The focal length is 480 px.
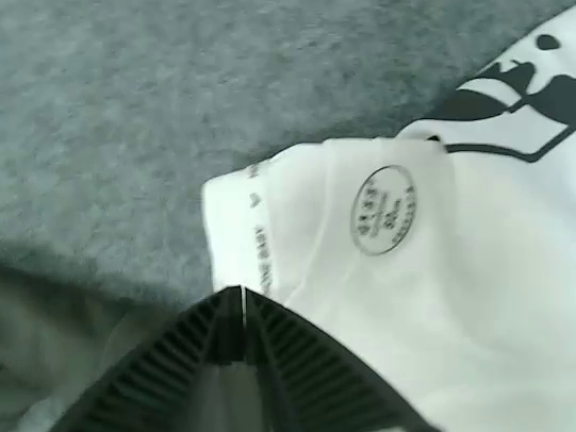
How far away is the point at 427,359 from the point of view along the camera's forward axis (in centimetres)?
18.5

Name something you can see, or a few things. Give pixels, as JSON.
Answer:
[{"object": "round label", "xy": [381, 209]}]

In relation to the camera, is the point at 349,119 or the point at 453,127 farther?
the point at 349,119

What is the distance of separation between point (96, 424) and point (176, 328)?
0.032 metres

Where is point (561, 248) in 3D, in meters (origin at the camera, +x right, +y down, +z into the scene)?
(0.107, 0.013, 0.193)

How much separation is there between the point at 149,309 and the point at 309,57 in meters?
0.141

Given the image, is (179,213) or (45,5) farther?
(45,5)

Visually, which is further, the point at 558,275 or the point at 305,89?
the point at 305,89

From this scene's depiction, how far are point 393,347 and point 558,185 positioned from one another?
94 mm

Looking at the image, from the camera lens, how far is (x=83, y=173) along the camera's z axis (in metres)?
0.242

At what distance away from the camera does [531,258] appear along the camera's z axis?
196 millimetres

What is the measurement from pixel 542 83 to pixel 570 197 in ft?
0.155

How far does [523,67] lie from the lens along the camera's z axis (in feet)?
0.654

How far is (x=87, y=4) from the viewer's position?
0.856 ft

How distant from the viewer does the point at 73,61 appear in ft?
0.838

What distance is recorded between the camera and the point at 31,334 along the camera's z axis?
198 millimetres

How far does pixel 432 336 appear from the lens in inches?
7.33

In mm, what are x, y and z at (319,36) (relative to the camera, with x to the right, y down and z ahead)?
(15, -87, 235)
